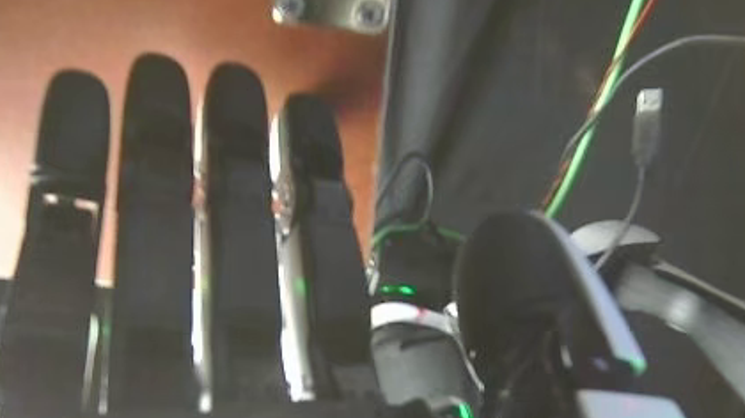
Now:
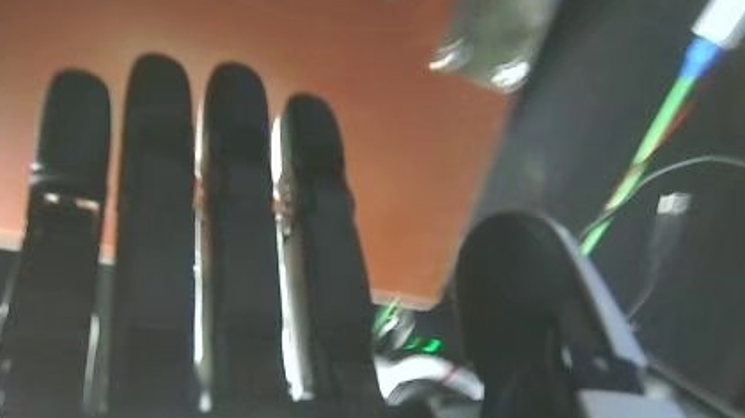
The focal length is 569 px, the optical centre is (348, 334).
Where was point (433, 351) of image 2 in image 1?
[407, 293]
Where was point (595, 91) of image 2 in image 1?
out of view
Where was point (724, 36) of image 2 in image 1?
out of view
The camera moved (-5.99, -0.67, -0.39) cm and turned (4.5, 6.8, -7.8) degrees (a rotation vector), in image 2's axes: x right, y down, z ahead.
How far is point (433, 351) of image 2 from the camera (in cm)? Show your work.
In image 1: (407, 293)
Lens distortion: small
Without the rotation = (407, 293) rotated by (-4.5, -6.8, 7.8) degrees = (341, 342)
Parallax in x = 341 - 433 = -92 px
Pixels from centre = 341 - 348 = -7 px
Depth = (focal length × move right - pixels from centre × move ahead) / parallax = (569 × (-5.99) - (-7) × (-0.39)) / (-92) = (-3408.31 - 2.73) / (-92) = -3411.04 / (-92) = 37.1 cm
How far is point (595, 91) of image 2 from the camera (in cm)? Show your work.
In image 1: out of view, so can't triangulate
Depth by eye ≈ 69.2 cm
